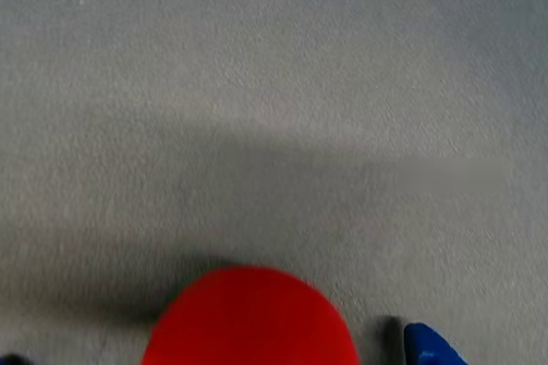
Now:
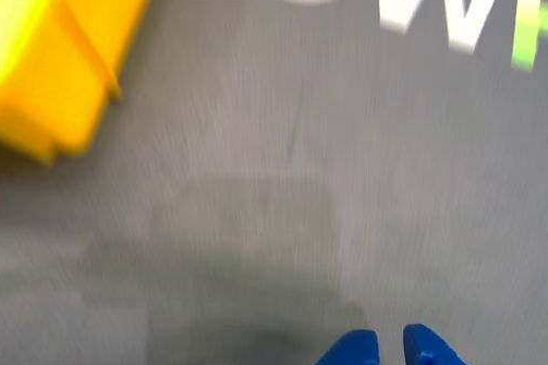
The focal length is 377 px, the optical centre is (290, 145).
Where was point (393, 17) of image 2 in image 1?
out of view
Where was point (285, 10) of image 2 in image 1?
out of view
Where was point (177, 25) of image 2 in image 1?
out of view
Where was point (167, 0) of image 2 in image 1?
out of view
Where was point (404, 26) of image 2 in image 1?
out of view
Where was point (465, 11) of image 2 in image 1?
out of view
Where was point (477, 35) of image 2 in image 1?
out of view
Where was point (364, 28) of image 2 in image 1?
out of view
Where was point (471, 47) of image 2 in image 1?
out of view
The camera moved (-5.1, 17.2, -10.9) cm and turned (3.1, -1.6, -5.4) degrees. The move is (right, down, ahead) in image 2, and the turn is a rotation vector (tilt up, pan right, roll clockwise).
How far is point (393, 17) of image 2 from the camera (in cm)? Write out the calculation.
Same point in image 1: out of view, so can't triangulate
Estimated depth ≈ 17.1 cm
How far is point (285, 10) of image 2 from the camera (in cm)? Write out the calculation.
Same point in image 1: out of view, so can't triangulate
Estimated depth ≈ 16.6 cm
